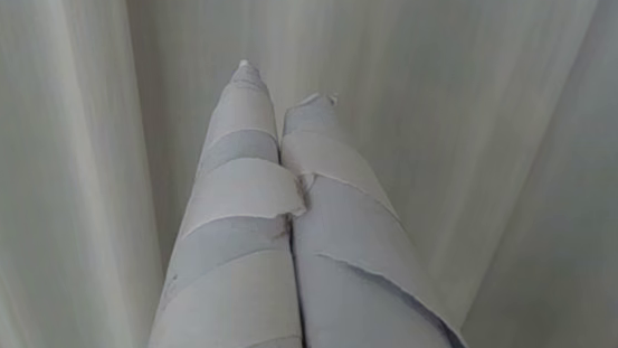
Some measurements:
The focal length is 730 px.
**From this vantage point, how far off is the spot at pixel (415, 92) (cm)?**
60 centimetres

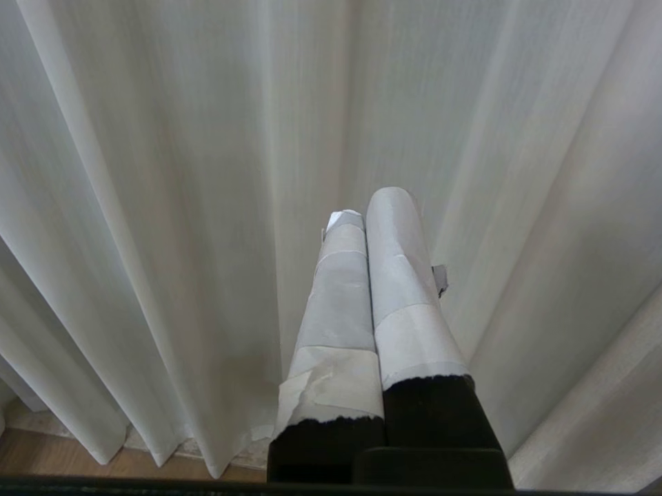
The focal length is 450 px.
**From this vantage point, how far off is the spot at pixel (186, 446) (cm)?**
104 centimetres

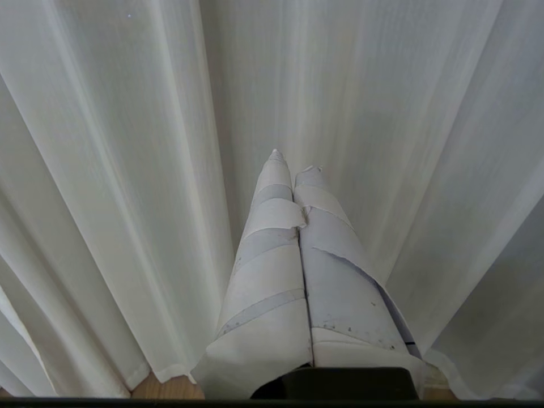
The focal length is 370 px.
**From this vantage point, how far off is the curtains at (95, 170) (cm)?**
57 centimetres

